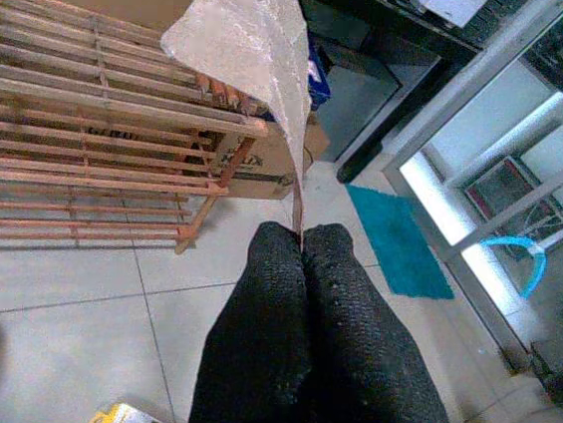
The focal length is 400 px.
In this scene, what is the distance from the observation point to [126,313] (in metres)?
0.87

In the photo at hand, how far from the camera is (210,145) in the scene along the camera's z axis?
1.01m

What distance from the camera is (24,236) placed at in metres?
0.82

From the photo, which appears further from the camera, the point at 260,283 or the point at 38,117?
the point at 38,117

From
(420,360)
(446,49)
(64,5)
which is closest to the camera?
(420,360)

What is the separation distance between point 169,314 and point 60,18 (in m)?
0.63

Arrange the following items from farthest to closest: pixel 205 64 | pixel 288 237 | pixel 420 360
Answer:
pixel 205 64, pixel 288 237, pixel 420 360

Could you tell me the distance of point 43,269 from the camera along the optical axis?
83.3 cm

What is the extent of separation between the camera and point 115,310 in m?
0.86

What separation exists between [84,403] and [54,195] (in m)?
0.46

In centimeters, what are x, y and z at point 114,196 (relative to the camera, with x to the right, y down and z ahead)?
(-42.3, -3.9, 99.7)

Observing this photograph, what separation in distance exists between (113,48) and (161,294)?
0.54m

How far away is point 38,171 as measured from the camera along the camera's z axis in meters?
0.69

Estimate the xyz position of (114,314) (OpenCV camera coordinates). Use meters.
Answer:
(-0.362, 0.222, 0.855)

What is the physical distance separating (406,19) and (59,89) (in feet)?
2.80

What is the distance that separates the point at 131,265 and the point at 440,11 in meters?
1.03

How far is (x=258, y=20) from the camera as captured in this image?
0.12m

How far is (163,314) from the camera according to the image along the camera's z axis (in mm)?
910

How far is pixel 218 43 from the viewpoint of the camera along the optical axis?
0.12m

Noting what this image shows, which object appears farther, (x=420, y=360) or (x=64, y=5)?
(x=64, y=5)

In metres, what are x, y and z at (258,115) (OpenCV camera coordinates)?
(-0.059, -0.246, 1.018)

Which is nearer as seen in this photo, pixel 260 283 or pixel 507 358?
pixel 260 283

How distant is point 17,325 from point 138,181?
359mm
